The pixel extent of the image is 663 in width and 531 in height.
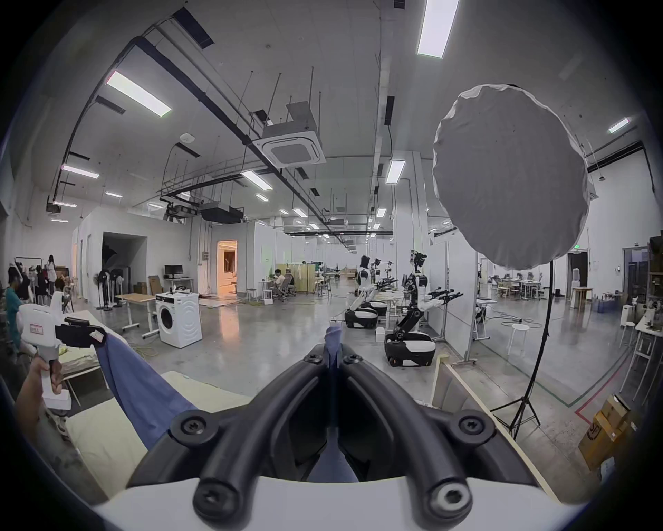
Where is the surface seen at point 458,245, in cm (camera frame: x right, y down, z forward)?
(191.6, -30.8, 257.2)

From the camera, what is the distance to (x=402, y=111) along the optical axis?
12.220 ft

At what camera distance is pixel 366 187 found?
7.405 m

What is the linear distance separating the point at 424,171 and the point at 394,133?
6.372 feet

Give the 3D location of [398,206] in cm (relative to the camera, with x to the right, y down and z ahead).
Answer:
(217.6, -190.1, 595.1)

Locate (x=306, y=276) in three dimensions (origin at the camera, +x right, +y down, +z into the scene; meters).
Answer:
(-0.932, 0.405, 7.387)

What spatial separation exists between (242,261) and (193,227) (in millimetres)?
2753

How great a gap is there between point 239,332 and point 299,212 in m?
5.359

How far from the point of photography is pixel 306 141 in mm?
2680

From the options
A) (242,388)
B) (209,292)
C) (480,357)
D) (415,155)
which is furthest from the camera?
(209,292)

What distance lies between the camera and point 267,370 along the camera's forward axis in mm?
2248

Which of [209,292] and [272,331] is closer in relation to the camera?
[272,331]

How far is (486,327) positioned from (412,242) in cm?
331.8

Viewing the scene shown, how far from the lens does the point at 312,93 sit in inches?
134.60

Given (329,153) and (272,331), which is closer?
(272,331)

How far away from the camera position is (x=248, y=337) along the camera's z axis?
3359mm

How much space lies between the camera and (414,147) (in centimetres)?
523.5

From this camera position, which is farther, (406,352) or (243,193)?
(243,193)

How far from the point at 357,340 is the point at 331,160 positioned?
576.3 centimetres

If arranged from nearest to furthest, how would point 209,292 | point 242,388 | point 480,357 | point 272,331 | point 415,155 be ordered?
point 242,388 < point 480,357 < point 272,331 < point 415,155 < point 209,292

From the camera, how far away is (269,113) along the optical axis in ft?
13.285

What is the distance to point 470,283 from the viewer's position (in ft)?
7.083

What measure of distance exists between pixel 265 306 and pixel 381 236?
491.0 centimetres
